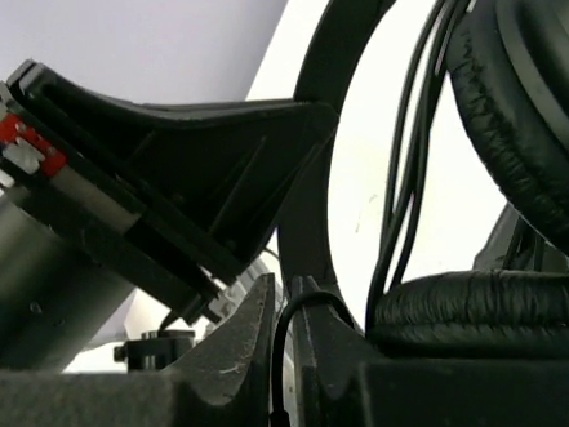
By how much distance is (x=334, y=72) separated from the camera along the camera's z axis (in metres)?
0.212

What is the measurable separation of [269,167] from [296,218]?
31 millimetres

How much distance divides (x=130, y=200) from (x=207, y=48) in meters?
0.520

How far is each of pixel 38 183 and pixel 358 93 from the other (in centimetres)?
39.8

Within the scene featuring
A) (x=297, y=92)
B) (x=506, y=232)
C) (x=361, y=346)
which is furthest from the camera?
(x=506, y=232)

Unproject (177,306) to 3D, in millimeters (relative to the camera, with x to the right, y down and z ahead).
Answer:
(-37, 32, 175)

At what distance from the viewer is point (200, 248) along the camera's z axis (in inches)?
7.12

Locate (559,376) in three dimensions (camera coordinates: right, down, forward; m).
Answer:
(0.018, 0.011, 0.034)

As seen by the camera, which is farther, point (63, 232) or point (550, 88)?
point (63, 232)

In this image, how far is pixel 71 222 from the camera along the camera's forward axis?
149 millimetres

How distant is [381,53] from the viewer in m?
0.479

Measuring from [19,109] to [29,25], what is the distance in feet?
1.537

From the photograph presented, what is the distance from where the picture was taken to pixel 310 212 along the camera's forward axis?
223mm

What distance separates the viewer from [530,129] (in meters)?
0.105

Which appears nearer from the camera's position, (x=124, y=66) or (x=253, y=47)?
(x=124, y=66)

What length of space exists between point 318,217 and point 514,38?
0.129 metres

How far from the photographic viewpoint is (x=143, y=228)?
0.169m

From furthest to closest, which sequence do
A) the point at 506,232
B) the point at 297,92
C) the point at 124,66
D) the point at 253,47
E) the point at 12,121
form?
the point at 253,47
the point at 124,66
the point at 506,232
the point at 297,92
the point at 12,121

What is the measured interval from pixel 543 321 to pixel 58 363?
0.492 ft

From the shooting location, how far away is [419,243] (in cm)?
42.5

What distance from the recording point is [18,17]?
1.702ft

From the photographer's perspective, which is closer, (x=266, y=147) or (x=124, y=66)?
(x=266, y=147)

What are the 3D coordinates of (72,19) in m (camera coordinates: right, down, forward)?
(-0.230, -0.210, 0.544)
